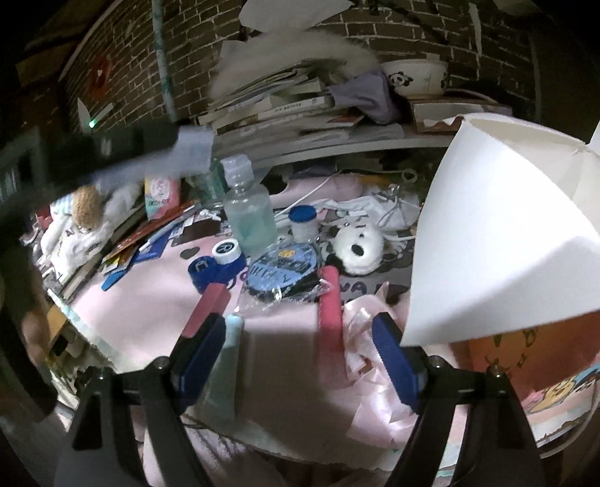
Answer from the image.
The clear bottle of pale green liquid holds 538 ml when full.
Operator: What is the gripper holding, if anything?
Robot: Nothing
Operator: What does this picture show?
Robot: A cluttered desk with a pink cover against a brick-patterned wall, strewn with bottles, papers and small items, with a gripper's two jaws in the foreground.
Operator: depth from camera for the pink cloth at (285,367)
I need it in m. Leave out the unit.
Robot: 0.145
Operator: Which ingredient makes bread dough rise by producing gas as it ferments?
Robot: Yeast
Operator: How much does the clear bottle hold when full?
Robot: 538 ml
Operator: How far back from the lens is the surface at (293,60)? I need it in m. Leave out the unit.
Robot: 0.333
